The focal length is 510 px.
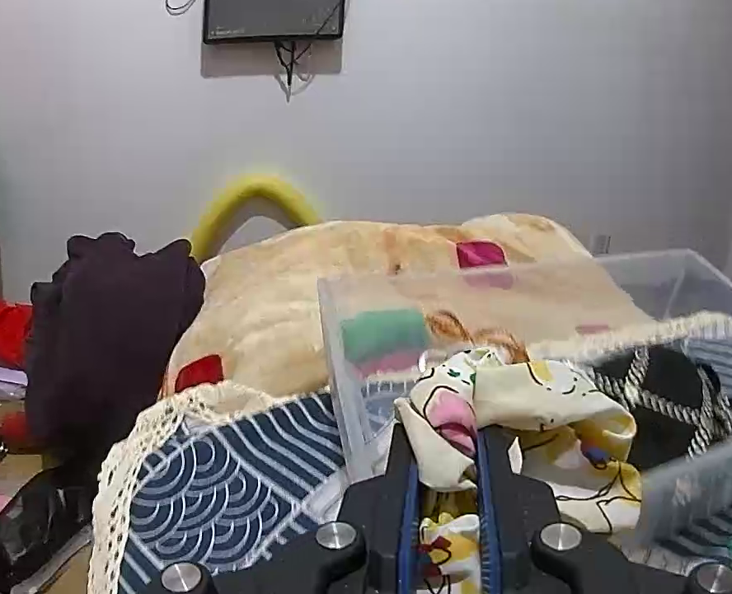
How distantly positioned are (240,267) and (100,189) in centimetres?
91.5

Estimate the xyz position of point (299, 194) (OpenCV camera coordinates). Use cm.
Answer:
(-20.9, -31.3, 153.9)

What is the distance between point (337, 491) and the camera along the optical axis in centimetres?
24.1

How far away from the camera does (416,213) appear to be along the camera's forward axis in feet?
5.43

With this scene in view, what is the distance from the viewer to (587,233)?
5.986ft

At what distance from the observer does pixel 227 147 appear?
1.44 meters

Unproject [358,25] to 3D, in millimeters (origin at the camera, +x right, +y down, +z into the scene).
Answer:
(-48, -800, 1354)

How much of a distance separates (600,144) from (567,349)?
1636 mm

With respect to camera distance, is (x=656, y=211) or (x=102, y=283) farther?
(x=656, y=211)

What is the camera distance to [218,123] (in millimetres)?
1406

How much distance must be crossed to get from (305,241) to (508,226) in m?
0.37

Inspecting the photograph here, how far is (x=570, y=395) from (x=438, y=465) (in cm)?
4.0

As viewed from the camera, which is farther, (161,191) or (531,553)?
(161,191)

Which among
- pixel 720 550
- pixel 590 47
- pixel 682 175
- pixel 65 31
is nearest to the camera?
pixel 720 550

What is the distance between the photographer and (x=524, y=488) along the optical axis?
0.290ft

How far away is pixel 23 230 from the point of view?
4.536 feet

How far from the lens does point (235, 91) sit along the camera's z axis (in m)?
1.37

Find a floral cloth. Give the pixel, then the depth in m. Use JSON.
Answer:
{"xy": [517, 414], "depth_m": 0.113}
